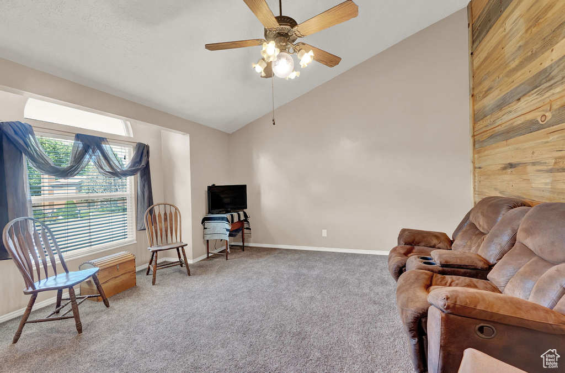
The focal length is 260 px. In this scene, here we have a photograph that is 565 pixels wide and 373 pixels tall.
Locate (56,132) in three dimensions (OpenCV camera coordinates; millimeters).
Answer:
(-2512, -594, 2850)

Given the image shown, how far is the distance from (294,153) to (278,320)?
298 cm

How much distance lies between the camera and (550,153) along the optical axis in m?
1.91

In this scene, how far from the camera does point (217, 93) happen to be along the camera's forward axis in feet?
11.5

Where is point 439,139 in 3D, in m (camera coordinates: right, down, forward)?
(2.35, -0.70, 3.85)

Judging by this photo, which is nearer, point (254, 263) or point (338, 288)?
point (338, 288)

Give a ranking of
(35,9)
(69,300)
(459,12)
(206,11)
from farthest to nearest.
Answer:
(459,12) → (69,300) → (206,11) → (35,9)

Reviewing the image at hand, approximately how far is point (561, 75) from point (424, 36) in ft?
8.56

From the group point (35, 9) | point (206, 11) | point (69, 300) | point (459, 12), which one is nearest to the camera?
point (35, 9)

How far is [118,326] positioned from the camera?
223 centimetres

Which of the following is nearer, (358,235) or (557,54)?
(557,54)

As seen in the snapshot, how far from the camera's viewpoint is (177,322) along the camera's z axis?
2.27 metres

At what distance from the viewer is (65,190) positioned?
2.97 meters

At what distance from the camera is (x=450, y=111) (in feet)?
12.4

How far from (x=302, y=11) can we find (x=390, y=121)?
2230 mm

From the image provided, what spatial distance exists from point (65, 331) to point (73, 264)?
3.56 feet

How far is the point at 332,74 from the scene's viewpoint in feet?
14.0

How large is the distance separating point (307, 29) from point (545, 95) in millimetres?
1862

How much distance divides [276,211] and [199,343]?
2987 mm

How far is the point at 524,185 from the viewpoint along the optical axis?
224 cm

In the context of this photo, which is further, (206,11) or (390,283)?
(390,283)

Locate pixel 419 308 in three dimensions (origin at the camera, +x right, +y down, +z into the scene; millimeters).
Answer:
(768, 683, 1439)

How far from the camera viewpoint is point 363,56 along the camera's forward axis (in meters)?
4.04
